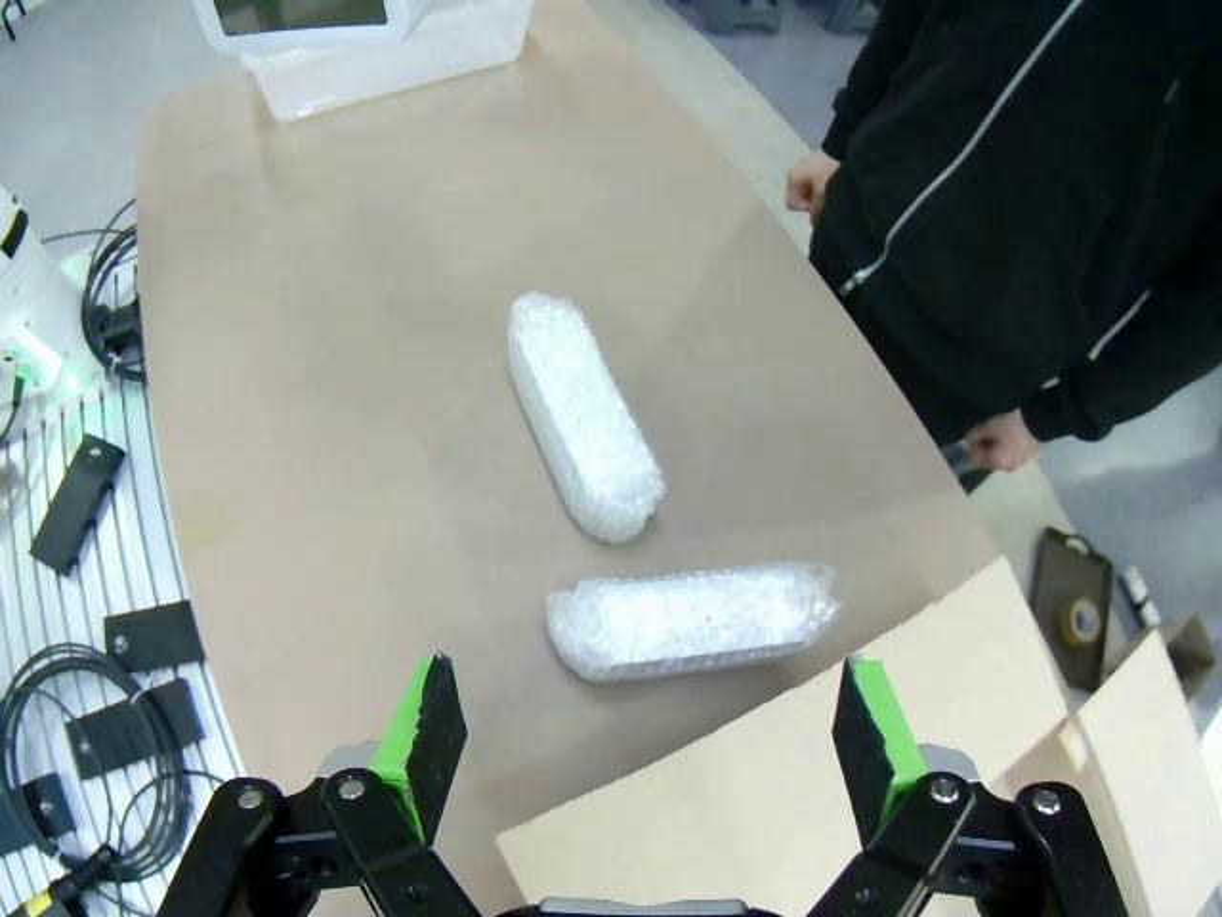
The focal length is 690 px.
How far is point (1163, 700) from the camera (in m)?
0.380
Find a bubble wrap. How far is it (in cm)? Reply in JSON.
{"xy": [604, 469], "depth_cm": 42.9}
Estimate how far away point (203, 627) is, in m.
0.428
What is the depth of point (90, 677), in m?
0.516
